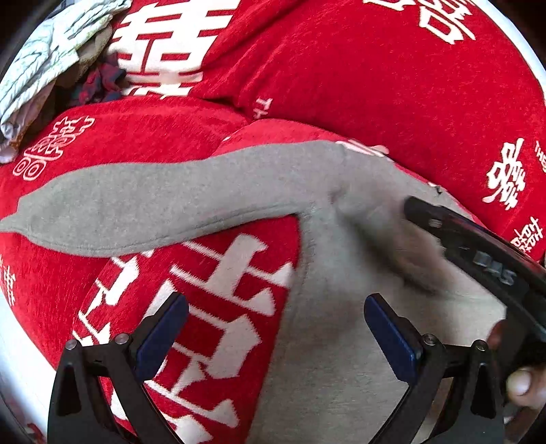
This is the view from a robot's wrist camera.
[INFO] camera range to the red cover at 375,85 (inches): 10.3
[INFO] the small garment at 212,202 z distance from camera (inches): 7.3
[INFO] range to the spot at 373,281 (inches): 6.3
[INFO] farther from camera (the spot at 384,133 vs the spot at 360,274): spot at 384,133
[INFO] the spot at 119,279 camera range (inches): 5.5
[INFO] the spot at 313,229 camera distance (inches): 6.8
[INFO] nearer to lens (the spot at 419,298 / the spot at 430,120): spot at 419,298
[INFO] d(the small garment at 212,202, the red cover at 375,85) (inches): 12.8
